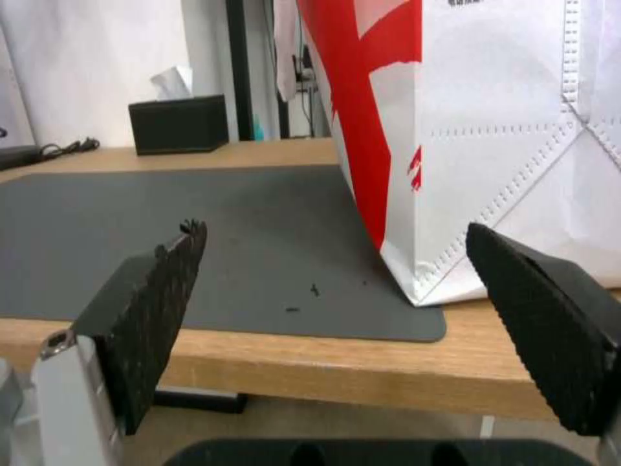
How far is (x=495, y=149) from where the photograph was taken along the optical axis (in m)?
0.214

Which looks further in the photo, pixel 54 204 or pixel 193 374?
pixel 54 204

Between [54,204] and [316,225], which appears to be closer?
[316,225]

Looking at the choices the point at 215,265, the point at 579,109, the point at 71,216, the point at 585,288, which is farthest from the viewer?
the point at 71,216

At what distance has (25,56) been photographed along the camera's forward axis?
910 millimetres

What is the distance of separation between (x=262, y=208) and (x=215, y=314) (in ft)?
0.677

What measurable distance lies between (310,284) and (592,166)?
22.2 centimetres

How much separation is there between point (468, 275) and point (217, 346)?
0.636ft

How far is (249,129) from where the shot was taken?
1.023 meters

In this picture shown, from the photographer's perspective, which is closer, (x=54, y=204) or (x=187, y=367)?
(x=187, y=367)

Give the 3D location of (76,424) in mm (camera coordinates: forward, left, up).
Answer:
(61, 46, -28)

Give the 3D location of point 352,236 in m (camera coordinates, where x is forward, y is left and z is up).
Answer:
(0.367, -0.048, -0.004)

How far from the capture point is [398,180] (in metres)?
0.228

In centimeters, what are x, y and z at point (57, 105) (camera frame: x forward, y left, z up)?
(94.1, 75.9, 28.3)

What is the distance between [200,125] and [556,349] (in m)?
0.774

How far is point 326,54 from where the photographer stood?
25.8 centimetres

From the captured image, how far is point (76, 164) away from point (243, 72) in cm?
48.3

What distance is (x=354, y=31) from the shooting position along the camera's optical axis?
0.227m

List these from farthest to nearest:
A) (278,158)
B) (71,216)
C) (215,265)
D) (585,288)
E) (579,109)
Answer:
(278,158)
(71,216)
(215,265)
(579,109)
(585,288)

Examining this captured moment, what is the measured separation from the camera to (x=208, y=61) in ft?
3.138

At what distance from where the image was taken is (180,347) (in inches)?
9.53

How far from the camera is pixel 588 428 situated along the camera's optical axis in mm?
74

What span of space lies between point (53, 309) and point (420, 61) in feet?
1.169
